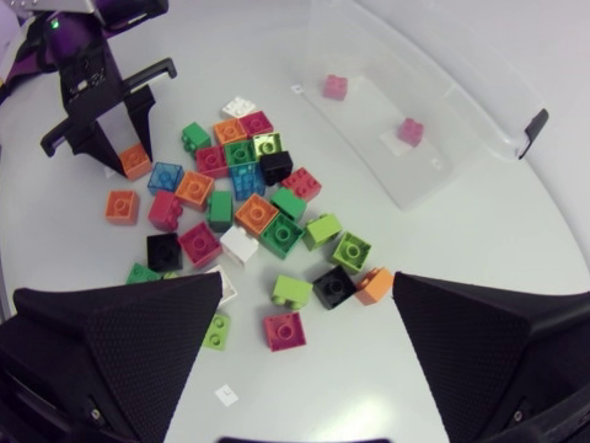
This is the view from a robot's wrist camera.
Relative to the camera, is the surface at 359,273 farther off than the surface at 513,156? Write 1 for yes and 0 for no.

1

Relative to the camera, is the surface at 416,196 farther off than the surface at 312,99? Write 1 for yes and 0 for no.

0

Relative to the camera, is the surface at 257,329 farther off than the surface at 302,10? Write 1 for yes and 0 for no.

0

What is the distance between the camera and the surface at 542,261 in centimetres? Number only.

33.5

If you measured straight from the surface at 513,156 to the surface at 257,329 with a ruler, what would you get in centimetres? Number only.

26.6

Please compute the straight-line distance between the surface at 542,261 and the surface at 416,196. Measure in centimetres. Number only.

30.9

